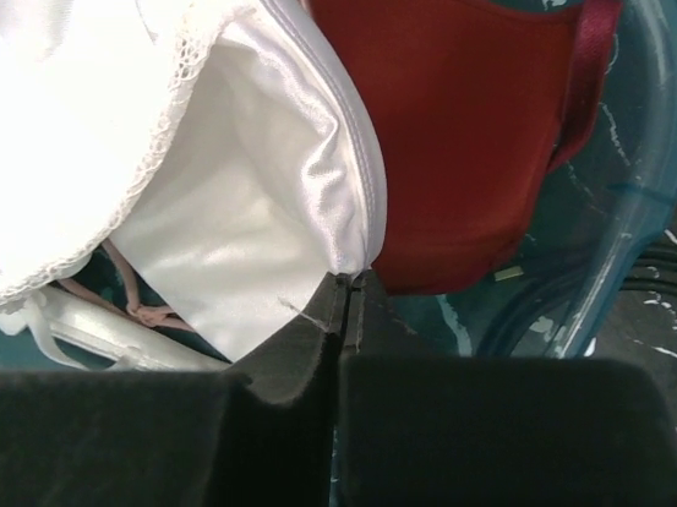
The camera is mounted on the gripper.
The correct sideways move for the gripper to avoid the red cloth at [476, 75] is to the left.
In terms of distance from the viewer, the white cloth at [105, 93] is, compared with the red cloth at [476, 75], closer.
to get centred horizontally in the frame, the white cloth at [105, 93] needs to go right.
